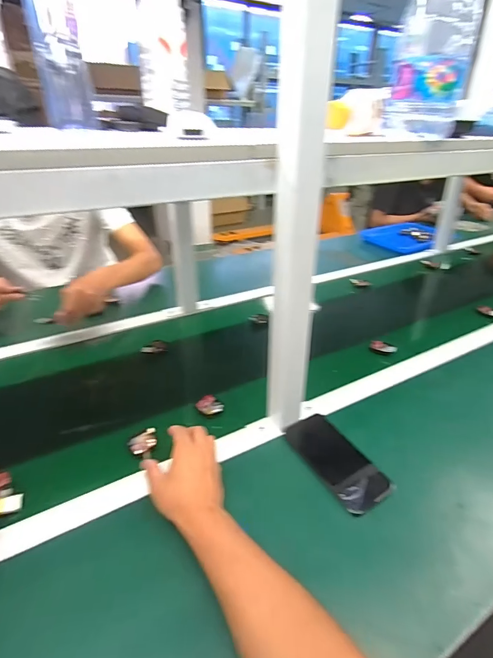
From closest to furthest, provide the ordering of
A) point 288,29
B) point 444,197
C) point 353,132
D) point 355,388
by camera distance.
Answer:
point 288,29
point 353,132
point 355,388
point 444,197

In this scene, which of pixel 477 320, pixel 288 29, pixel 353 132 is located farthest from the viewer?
pixel 477 320

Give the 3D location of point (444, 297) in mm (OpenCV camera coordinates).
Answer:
(758, -123, 1372)

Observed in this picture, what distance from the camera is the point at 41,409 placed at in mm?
892

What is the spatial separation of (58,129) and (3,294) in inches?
17.01

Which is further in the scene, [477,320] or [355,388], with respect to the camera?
[477,320]

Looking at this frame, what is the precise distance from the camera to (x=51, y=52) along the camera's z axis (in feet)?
1.49

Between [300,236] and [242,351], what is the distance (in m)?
0.55

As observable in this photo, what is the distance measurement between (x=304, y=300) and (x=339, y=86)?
0.34 metres

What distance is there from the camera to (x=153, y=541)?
441mm

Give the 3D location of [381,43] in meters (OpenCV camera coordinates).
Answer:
(0.191, -0.404, 0.484)

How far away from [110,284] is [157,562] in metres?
0.62

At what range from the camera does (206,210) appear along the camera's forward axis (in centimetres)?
283.4

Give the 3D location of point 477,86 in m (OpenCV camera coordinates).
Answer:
(0.686, -0.721, 1.015)

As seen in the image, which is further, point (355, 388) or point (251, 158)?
point (355, 388)

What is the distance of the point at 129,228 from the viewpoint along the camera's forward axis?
3.416 ft

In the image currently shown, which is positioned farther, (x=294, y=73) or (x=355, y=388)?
(x=355, y=388)

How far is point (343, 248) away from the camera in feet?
4.50

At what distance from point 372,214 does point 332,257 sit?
51.8 centimetres

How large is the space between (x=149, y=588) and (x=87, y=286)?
0.58 metres

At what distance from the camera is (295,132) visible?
369mm

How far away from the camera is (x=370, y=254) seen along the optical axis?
4.332 ft

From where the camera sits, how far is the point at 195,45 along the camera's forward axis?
2.21 meters
